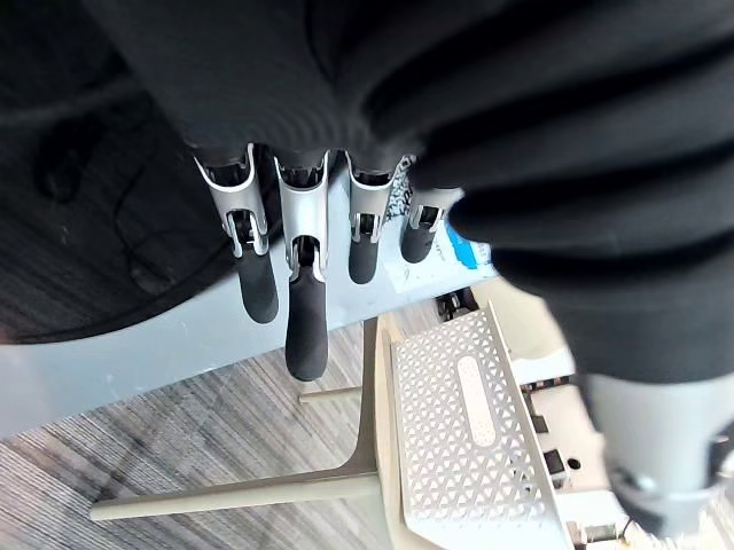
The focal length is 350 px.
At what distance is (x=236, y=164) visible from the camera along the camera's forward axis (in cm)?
9.8

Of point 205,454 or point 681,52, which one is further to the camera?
point 205,454

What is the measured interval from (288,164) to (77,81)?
6.9 cm

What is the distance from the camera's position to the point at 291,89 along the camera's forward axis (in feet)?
0.213

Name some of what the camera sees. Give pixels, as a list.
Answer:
- white perforated plastic laundry basket (459, 441)
- silver-fronted washing machine (138, 355)

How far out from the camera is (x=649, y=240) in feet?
0.198

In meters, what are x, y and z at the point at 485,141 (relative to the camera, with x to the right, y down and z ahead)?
(0.020, -0.026, 0.063)

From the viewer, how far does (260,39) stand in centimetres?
5.7

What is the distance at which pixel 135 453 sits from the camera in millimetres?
667

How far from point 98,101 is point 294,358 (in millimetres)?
101

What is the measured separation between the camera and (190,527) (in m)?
0.730

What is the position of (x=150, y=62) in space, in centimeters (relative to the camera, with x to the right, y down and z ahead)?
(-4.2, -4.2, 6.5)

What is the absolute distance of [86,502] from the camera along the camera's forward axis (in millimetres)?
596

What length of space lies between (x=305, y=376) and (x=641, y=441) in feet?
0.330

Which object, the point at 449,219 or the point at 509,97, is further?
the point at 449,219

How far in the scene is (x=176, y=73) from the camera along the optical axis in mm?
67

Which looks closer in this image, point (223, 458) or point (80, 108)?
point (80, 108)

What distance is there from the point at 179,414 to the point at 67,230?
74.7 centimetres
